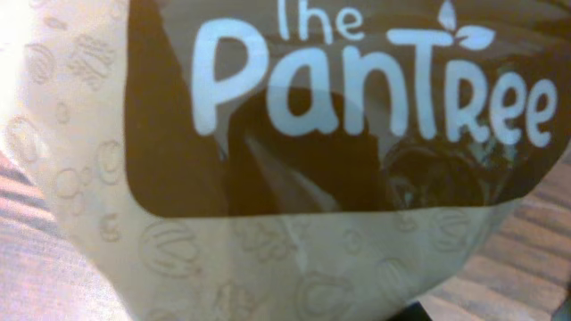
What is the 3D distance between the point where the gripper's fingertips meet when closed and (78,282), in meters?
0.089

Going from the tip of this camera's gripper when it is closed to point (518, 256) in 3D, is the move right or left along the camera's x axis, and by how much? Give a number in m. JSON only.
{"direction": "right", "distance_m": 0.088}

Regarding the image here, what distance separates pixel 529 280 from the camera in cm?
11.5

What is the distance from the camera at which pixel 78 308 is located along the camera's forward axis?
0.127m

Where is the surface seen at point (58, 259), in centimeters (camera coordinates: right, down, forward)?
(-8.9, 3.9, 11.1)

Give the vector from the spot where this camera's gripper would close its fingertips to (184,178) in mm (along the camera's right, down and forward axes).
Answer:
(-30, -28, -8)

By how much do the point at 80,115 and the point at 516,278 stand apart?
0.537 feet

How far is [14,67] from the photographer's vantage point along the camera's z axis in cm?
7.5

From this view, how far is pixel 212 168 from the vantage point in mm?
87

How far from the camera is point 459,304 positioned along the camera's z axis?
123 mm

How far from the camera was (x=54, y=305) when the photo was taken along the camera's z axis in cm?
12.6

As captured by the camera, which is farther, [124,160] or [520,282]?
[520,282]

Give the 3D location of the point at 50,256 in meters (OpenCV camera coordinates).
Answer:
(-0.091, 0.037, 0.110)

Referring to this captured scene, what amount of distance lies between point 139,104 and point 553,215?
5.41 inches

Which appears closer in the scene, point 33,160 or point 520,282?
point 33,160

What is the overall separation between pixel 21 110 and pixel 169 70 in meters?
0.042

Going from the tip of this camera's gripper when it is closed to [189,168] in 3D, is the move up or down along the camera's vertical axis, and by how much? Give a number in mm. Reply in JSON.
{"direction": "up", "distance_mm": 31}

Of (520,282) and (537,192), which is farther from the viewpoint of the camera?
(520,282)

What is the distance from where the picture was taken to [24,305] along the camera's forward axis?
12.6 cm

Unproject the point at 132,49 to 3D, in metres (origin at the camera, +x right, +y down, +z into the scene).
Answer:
(-0.041, -0.030, 0.077)

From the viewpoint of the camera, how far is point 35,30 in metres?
0.074

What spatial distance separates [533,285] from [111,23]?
0.174 metres

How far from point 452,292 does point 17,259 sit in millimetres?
174

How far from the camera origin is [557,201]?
95 millimetres
